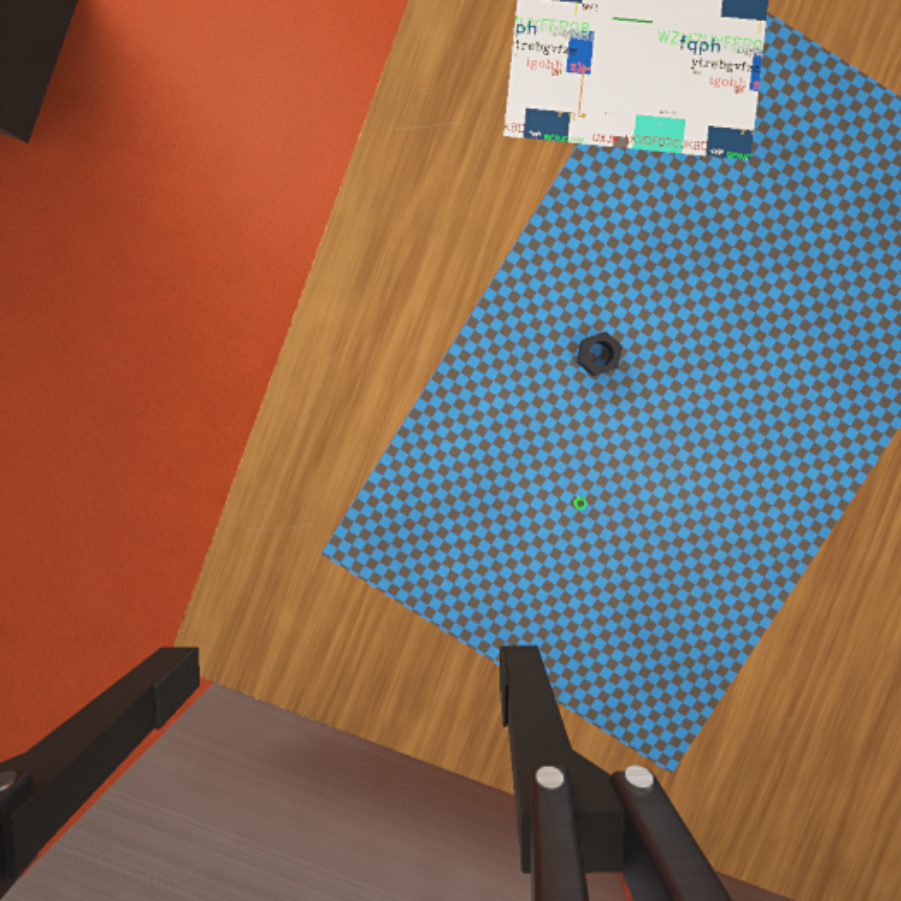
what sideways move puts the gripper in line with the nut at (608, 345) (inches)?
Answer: 5.7 in to the right
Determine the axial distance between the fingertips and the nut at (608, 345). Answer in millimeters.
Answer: approx. 284 mm
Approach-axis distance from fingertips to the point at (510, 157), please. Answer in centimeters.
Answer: approx. 30.6 cm
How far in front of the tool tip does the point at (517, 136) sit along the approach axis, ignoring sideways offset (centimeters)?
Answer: approx. 30.6 cm
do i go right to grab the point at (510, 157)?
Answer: yep
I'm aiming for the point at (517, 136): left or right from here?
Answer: right
